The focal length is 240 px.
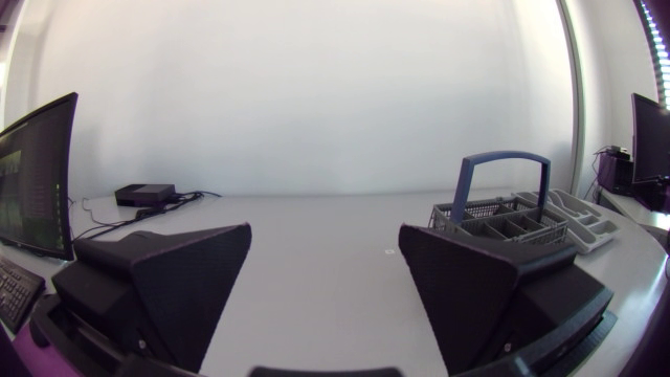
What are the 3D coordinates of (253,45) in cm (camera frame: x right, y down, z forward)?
(-24.5, -43.2, 71.2)

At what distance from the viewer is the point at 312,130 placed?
2.554 ft

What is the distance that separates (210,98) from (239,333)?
0.75 meters

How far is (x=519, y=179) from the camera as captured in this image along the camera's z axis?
83.9cm

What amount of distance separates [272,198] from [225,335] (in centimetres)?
57.5

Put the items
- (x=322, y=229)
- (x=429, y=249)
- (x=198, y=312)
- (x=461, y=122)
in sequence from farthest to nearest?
(x=461, y=122) → (x=322, y=229) → (x=429, y=249) → (x=198, y=312)

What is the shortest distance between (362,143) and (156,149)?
0.80 meters

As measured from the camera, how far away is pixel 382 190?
32.51 inches

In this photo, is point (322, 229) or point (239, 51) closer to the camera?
point (322, 229)

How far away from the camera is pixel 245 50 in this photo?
0.71 metres

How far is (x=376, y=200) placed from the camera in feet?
2.48

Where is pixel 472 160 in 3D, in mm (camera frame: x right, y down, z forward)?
(190, -13, 264)

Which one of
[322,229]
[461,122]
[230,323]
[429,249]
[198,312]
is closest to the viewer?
[198,312]

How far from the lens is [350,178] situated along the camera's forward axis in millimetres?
814

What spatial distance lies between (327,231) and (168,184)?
0.61 metres

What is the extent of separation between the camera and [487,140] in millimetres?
798

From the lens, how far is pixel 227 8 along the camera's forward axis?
2.215 feet

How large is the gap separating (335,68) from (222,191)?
588 millimetres

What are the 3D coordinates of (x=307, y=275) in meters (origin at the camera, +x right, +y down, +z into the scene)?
(-0.030, 0.177, 0.373)

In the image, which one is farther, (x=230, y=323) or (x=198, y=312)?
(x=230, y=323)

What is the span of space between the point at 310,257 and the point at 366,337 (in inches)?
8.48

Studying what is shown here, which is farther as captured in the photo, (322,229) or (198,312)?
(322,229)

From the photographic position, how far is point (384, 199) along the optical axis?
2.477 ft
